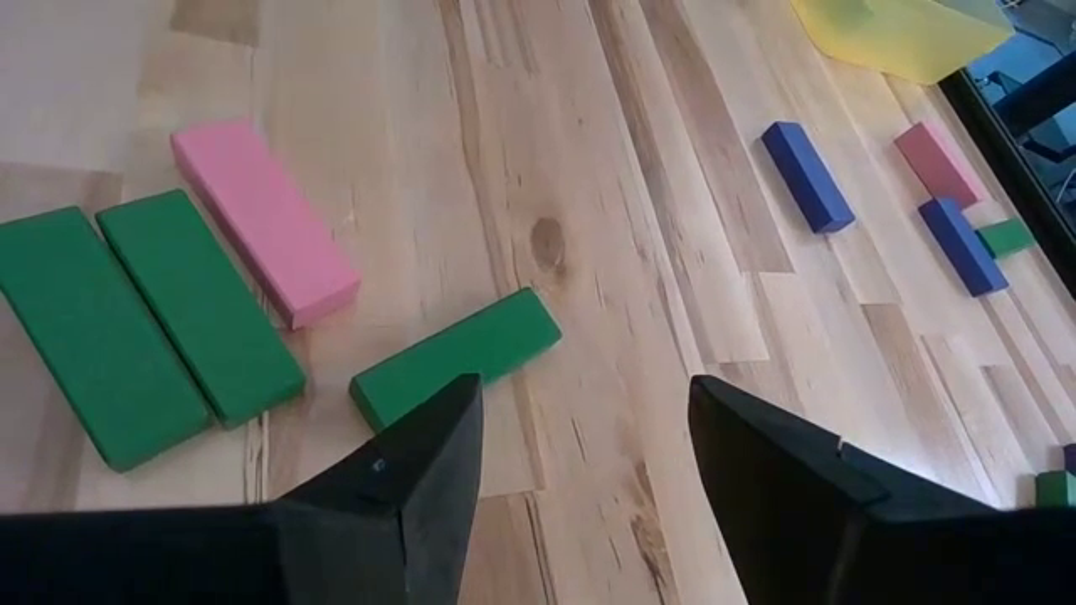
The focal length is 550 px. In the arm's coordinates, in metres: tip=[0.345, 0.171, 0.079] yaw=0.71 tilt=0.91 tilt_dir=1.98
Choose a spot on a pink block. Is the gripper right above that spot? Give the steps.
Pink block: pixel (274, 229)
Going straight down, the gripper lands at: (483, 477)
Gap right in the picture ≈ -0.080 m
Gap up in the picture ≈ 0.068 m
Picture right, in the arm's axes = (cos(yaw), sin(yaw)) = (cos(0.71), sin(0.71)) = (0.758, 0.652)
Picture up, in the arm's axes = (-sin(yaw), cos(yaw)) = (-0.652, 0.758)
Move = gap right × picture right + gap up × picture up = -0.080 × (0.758, 0.652) + 0.068 × (-0.652, 0.758) = (-0.105, -0.001) m
Target = tip + move = (0.345, 0.171) + (-0.105, -0.001) = (0.240, 0.170) m
Length of the move = √((-0.105)² + (-0.001)²) = 0.105 m
Lined up (within 0.02 m)? 0.105 ≥ 0.02, so no
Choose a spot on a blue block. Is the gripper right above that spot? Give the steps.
Blue block: pixel (824, 207)
Going straight down, the gripper lands at: (483, 477)
Gap right in the picture ≈ 0.195 m
Gap up in the picture ≈ 0.169 m
Picture right, in the arm's axes = (cos(yaw), sin(yaw)) = (cos(0.71), sin(0.71)) = (0.758, 0.652)
Picture up, in the arm's axes = (-sin(yaw), cos(yaw)) = (-0.652, 0.758)
Move = gap right × picture right + gap up × picture up = 0.195 × (0.758, 0.652) + 0.169 × (-0.652, 0.758) = (0.038, 0.255) m
Target = tip + move = (0.345, 0.171) + (0.038, 0.255) = (0.383, 0.426) m
Length of the move = √(0.038² + 0.255²) = 0.258 m
Lined up (within 0.02 m)? 0.258 ≥ 0.02, so no
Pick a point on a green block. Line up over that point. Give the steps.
Green block: pixel (185, 276)
Going straight down, the gripper lands at: (483, 477)
Gap right in the picture ≈ -0.099 m
Gap up in the picture ≈ 0.046 m
Picture right, in the arm's axes = (cos(yaw), sin(yaw)) = (cos(0.71), sin(0.71)) = (0.758, 0.652)
Picture up, in the arm's axes = (-sin(yaw), cos(yaw)) = (-0.652, 0.758)
Move = gap right × picture right + gap up × picture up = -0.099 × (0.758, 0.652) + 0.046 × (-0.652, 0.758) = (-0.105, -0.030) m
Target = tip + move = (0.345, 0.171) + (-0.105, -0.030) = (0.240, 0.141) m
Length of the move = √((-0.105)² + (-0.030)²) = 0.109 m
Already lined up (within 0.02 m)? 0.109 ≥ 0.02, so no
